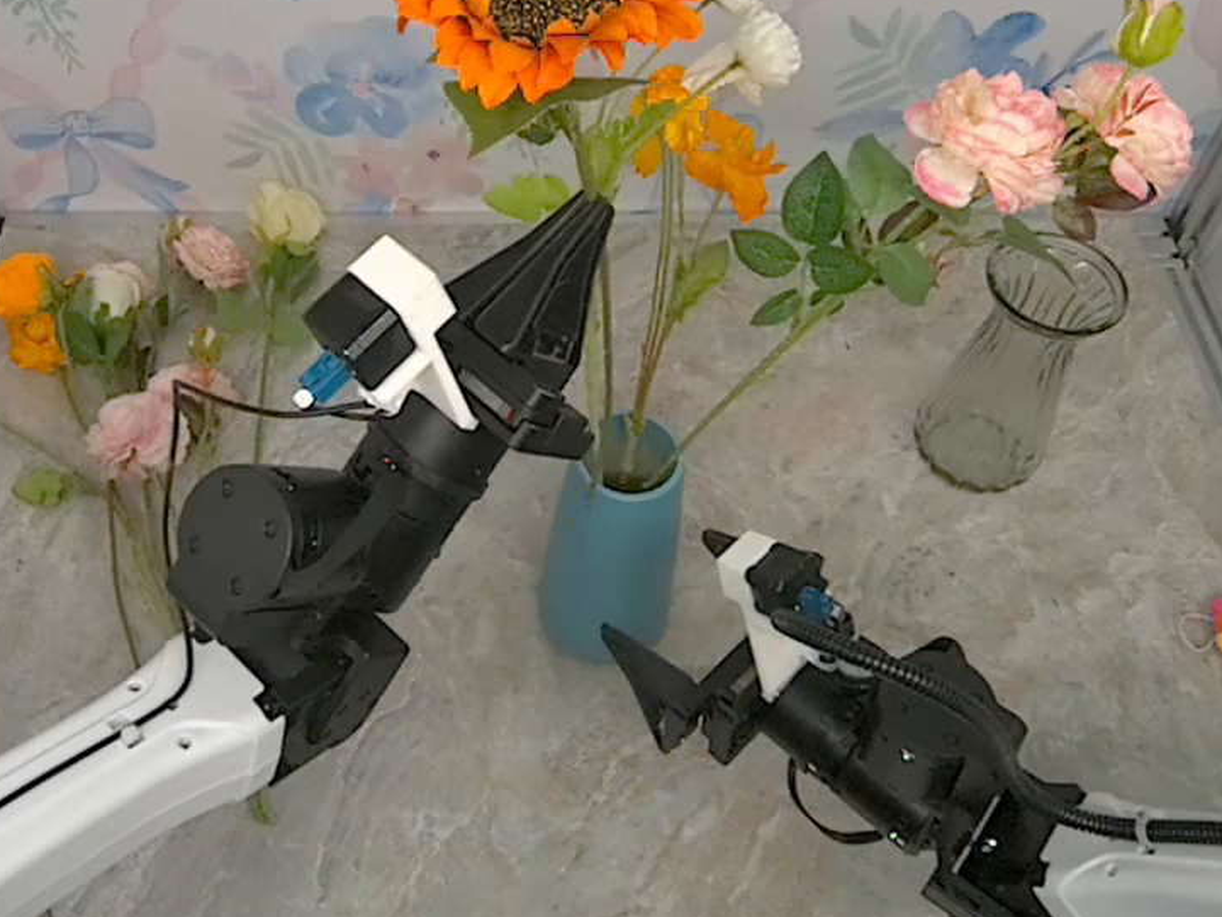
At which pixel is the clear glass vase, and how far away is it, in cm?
(983, 418), 106.5 cm
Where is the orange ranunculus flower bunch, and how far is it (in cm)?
(16, 284), 111.8 cm
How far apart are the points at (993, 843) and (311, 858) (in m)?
0.444
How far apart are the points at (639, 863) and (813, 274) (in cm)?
42.7
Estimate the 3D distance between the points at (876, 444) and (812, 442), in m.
0.054
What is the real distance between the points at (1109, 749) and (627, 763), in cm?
34.6
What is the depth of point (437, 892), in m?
0.847
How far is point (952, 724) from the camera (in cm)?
53.4
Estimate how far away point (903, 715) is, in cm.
62.3
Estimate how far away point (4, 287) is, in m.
1.118
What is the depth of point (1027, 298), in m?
0.955
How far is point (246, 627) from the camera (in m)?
0.481
